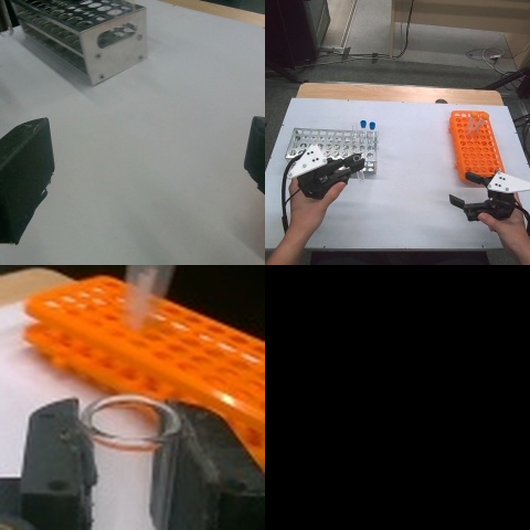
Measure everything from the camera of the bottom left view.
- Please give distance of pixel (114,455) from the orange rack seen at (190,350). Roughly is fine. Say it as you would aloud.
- Thirty-eight centimetres.
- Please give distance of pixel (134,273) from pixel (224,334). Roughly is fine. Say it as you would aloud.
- Ten centimetres.
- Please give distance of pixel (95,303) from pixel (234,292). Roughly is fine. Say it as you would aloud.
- Eighty-four centimetres.
